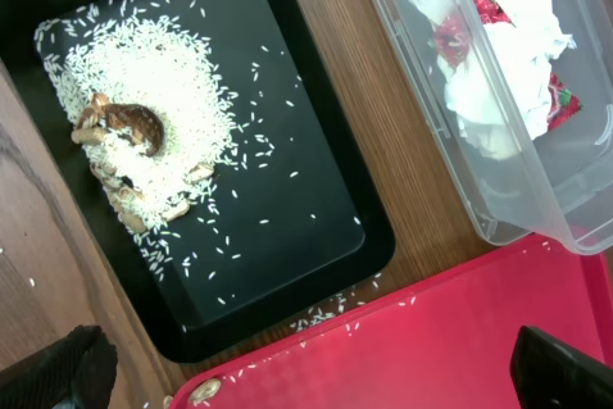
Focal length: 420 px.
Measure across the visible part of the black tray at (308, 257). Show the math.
Physical size: about 19.3 cm
Opposite edges: (71, 188), (321, 63)
Size in the image = sqrt((321 - 71)^2 + (188 - 63)^2) = 280 px
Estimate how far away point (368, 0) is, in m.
0.33
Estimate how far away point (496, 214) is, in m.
0.36
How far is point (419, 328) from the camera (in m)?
0.36
